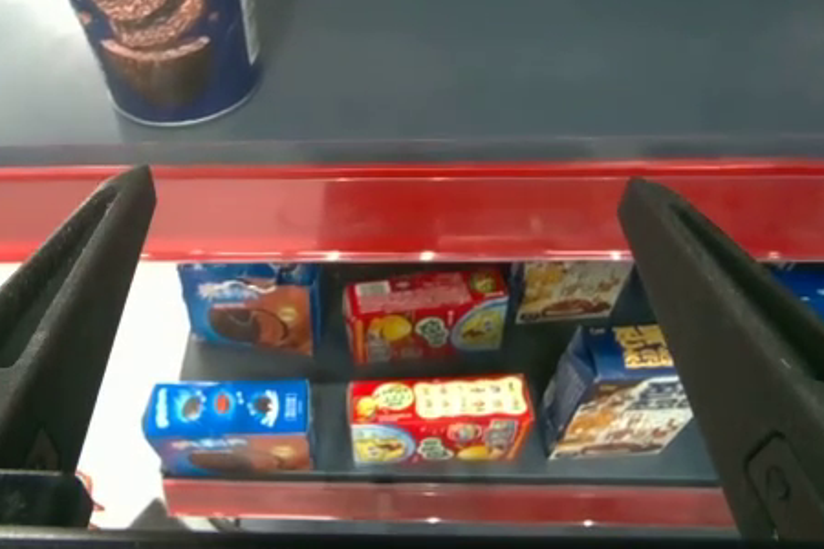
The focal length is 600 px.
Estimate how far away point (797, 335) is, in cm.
8.5
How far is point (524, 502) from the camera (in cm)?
52.2
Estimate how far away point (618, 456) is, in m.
0.52
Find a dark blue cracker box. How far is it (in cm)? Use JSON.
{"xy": [226, 429], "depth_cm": 47.7}
